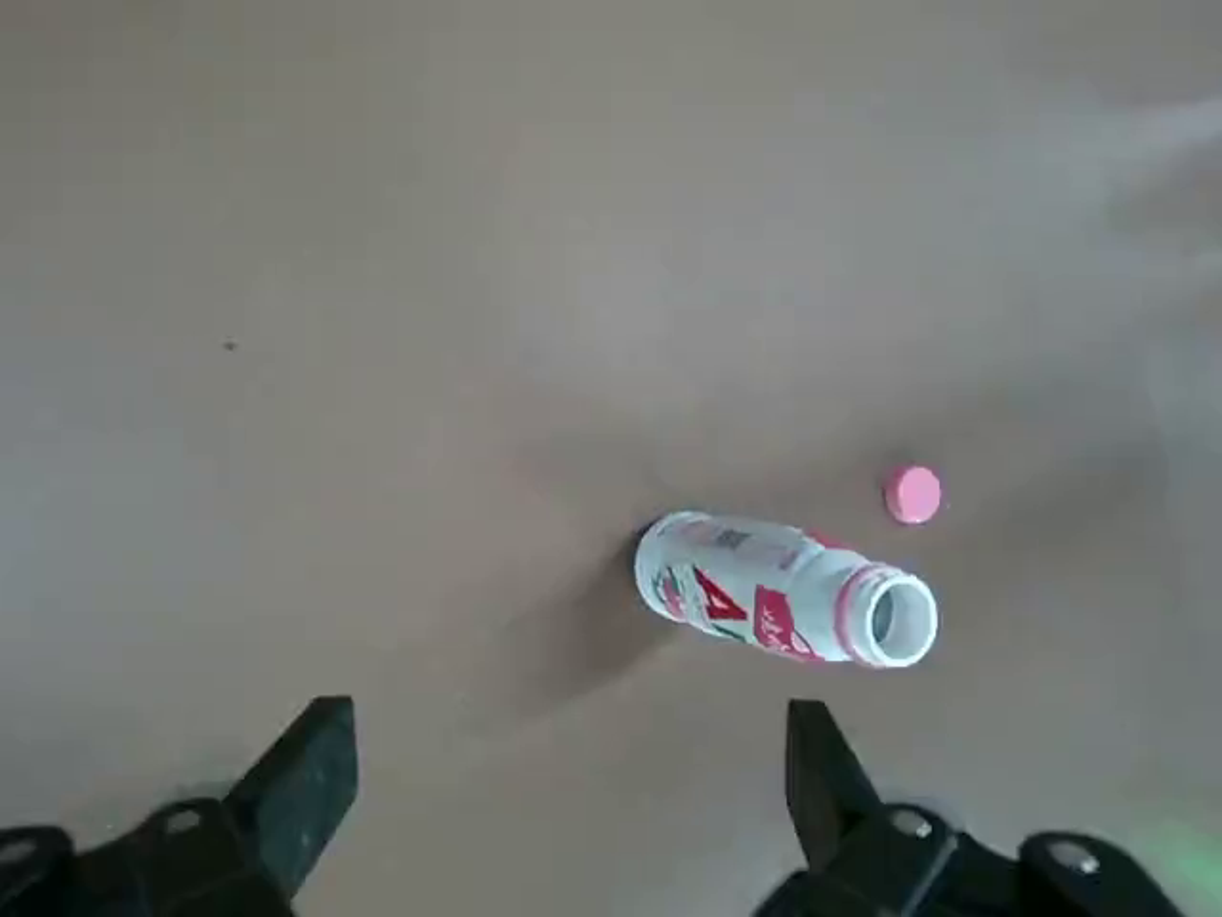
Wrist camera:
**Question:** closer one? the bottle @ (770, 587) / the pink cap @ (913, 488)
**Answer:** The bottle, I think.

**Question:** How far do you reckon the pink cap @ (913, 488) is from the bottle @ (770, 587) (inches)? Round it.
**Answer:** Roughly 10 in.

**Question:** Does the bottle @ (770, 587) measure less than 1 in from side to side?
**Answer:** No

